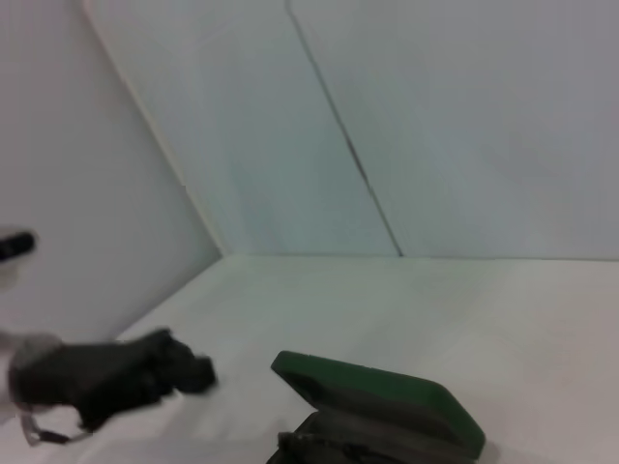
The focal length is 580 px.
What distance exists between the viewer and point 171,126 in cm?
83.7

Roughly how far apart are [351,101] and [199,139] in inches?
11.60

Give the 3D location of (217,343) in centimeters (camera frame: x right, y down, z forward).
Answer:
(-11.8, 13.2, 70.1)

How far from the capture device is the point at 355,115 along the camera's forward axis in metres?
0.60

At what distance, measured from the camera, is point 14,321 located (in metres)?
0.82

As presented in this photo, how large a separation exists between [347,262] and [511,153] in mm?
288

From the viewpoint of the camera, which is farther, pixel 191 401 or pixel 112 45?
pixel 112 45

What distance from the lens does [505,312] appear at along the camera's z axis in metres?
0.52

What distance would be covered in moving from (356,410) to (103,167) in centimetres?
61.7

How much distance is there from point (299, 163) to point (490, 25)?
0.30 metres

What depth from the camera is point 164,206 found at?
94.1 cm

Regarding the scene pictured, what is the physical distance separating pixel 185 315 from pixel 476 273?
0.42 metres

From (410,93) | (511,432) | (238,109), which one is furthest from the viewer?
(238,109)

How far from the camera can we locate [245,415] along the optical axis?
0.55 meters

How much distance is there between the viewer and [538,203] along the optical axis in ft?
1.73

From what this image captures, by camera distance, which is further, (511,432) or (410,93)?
(410,93)

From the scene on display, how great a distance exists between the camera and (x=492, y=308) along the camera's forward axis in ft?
1.75

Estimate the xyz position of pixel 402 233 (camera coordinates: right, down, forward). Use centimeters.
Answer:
(9.8, 0.0, 66.4)

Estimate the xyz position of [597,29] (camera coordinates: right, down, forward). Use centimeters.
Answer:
(19.5, -14.2, 41.0)

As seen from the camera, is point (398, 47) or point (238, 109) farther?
point (238, 109)

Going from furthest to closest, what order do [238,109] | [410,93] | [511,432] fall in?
[238,109] > [410,93] > [511,432]

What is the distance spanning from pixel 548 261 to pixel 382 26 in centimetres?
26.9

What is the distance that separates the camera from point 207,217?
0.93m
